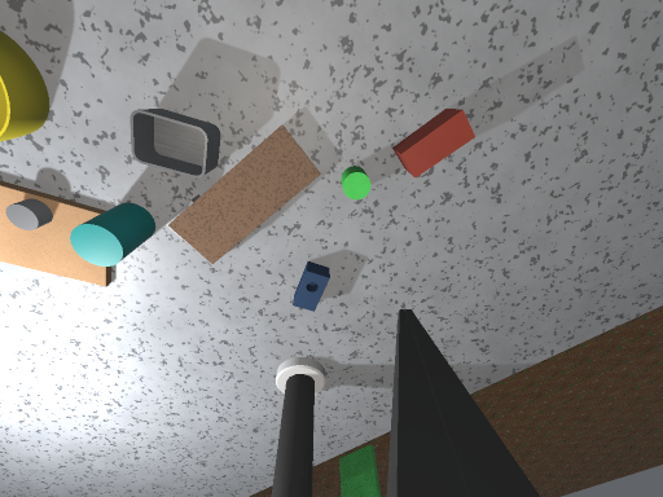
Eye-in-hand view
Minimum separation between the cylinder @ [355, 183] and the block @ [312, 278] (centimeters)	11.6
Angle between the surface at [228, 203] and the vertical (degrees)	81
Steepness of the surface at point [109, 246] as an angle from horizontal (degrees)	0
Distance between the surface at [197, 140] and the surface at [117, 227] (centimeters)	13.1
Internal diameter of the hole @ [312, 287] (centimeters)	1.7
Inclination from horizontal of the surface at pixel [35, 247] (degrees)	0
